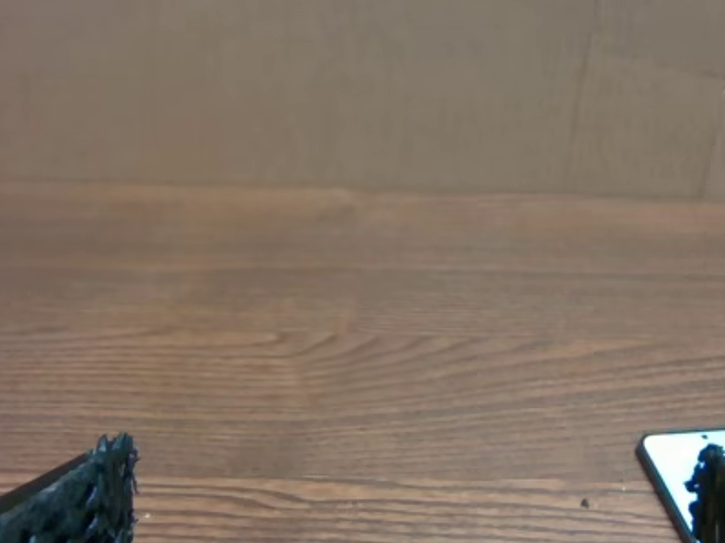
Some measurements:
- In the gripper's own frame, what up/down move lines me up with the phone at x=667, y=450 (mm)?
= down by 149
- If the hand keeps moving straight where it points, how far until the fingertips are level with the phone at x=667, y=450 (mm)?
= 166
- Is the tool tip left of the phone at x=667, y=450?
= Yes
